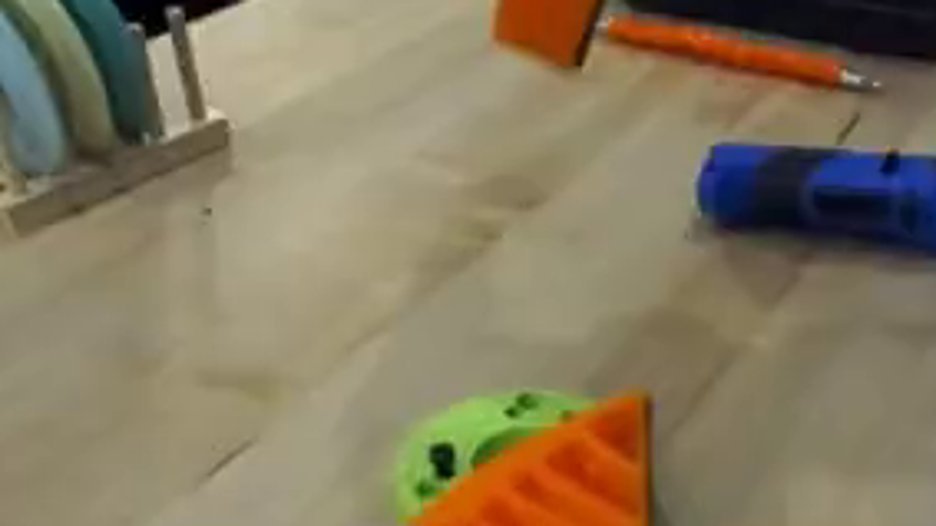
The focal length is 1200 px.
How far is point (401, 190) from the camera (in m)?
0.61
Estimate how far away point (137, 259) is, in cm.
54.5
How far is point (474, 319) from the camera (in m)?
0.52
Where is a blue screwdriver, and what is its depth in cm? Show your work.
Pixel: (931, 196)
Edges: (927, 252), (935, 157)
Apparent size = sqrt((935 - 927)^2 + (252 - 157)^2) = 95 px
Real size: about 4.4 cm
Depth = focal length * real size / apparent size = 1200 * 4.4 / 95 = 55.6 cm
